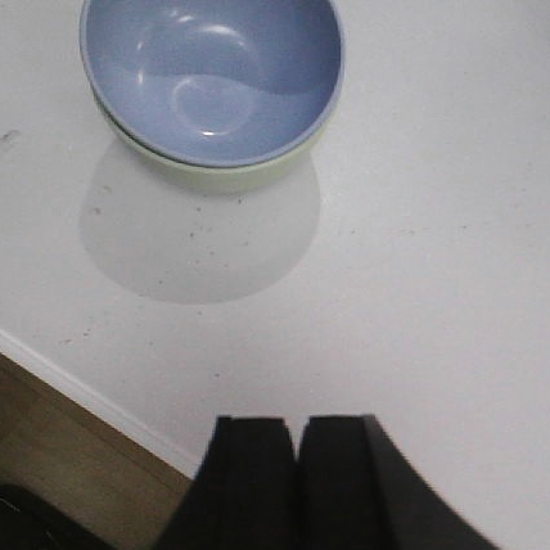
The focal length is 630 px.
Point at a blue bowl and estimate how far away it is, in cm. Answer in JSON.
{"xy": [213, 82], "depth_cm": 38.4}
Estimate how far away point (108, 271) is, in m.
0.352
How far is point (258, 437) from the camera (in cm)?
10.6
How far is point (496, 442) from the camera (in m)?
0.333
